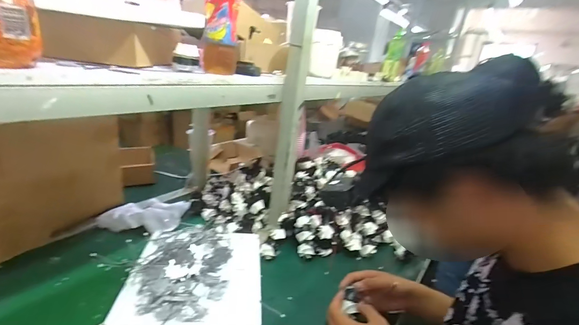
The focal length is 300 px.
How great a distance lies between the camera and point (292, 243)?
768 millimetres

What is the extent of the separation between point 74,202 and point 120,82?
0.488 m

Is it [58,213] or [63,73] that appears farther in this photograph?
[58,213]

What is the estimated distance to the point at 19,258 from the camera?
634mm

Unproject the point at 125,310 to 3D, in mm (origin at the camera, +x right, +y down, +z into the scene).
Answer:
(-278, 251, 505)

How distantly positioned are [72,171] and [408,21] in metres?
2.620

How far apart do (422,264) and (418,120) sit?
53.4 centimetres

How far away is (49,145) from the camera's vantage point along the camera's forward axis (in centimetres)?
66.4

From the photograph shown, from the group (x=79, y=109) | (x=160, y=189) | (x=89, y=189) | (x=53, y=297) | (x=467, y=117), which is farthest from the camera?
(x=160, y=189)

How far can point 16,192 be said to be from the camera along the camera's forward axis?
62.8 cm

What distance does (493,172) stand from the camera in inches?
13.00

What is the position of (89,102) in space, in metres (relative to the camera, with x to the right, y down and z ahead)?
(-0.266, -0.080, 0.399)

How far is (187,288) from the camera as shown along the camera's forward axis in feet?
1.778

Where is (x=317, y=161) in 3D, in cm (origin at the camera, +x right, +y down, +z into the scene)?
(9.2, -0.3, 99.5)

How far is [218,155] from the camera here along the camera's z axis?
1.280m

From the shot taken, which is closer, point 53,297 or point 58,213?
point 53,297

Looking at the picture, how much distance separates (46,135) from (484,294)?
90.3 centimetres

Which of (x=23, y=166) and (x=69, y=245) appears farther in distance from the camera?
(x=69, y=245)

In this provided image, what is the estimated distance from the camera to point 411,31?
8.147ft

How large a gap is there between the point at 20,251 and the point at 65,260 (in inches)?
4.07

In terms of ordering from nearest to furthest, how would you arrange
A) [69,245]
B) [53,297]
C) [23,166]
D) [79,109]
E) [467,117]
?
[467,117] < [79,109] < [53,297] < [23,166] < [69,245]

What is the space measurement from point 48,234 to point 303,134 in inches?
28.29

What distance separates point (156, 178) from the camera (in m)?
1.040
